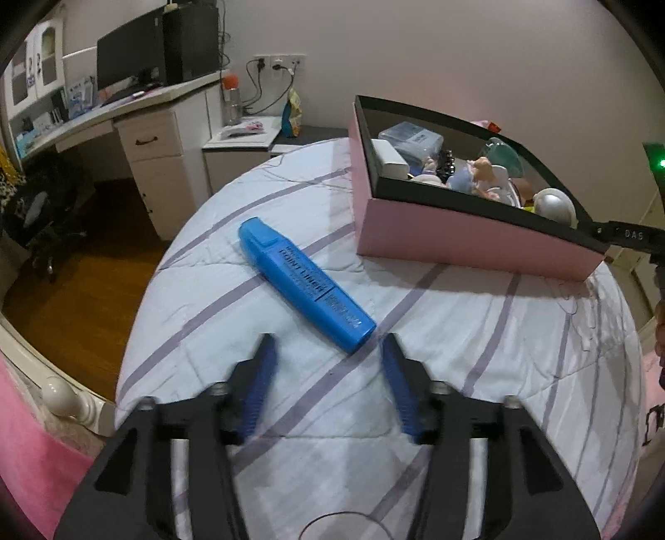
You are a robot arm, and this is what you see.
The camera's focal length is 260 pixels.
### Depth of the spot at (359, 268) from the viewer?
159 millimeters or so.

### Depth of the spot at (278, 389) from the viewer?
106 millimeters or so.

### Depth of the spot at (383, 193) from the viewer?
135 millimeters or so.

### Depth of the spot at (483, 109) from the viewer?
950 millimeters or so.

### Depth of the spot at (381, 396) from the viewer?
108 millimeters or so.

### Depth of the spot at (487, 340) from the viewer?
131 millimeters or so.

